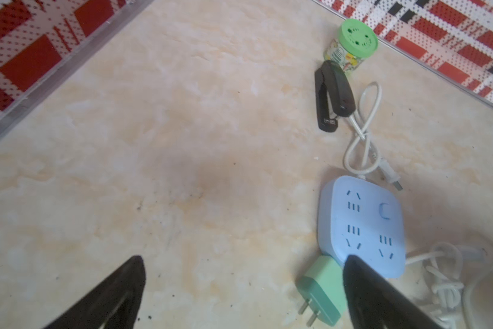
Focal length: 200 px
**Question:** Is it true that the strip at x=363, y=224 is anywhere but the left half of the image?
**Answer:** Yes.

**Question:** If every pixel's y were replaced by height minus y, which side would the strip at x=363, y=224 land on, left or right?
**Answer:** Right.

